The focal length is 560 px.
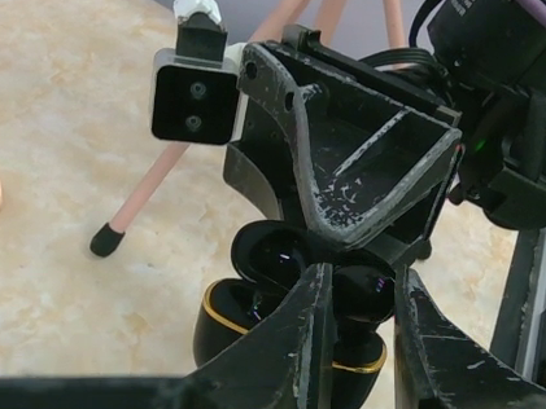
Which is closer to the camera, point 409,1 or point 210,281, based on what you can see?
point 210,281

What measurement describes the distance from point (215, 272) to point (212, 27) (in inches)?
10.48

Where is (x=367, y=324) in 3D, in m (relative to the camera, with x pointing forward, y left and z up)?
(0.155, -0.027, -0.034)

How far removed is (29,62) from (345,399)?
59.2 cm

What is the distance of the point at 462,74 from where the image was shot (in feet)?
0.924

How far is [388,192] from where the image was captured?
0.184 m

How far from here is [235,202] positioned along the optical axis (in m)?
0.574

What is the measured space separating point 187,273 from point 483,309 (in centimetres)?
30.5

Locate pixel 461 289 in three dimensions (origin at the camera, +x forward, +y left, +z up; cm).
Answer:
(57.9, -20.2, -9.1)

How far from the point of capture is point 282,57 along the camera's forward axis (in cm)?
24.2

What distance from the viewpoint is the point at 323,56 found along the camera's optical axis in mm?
248

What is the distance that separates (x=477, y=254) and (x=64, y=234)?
433 millimetres

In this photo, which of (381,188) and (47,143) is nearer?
(381,188)

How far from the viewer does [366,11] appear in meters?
0.733

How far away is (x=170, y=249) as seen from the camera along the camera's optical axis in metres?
0.509

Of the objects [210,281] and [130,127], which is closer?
[210,281]

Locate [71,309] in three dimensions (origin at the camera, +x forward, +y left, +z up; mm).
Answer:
(442, 146, -79)

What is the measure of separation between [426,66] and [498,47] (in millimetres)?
38

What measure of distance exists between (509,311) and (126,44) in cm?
55.1

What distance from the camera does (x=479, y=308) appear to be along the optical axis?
56.5cm

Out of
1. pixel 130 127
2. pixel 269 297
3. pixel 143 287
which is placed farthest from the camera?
pixel 130 127

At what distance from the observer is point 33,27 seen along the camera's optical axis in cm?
68.3

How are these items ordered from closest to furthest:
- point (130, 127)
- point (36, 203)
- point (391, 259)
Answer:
1. point (391, 259)
2. point (36, 203)
3. point (130, 127)
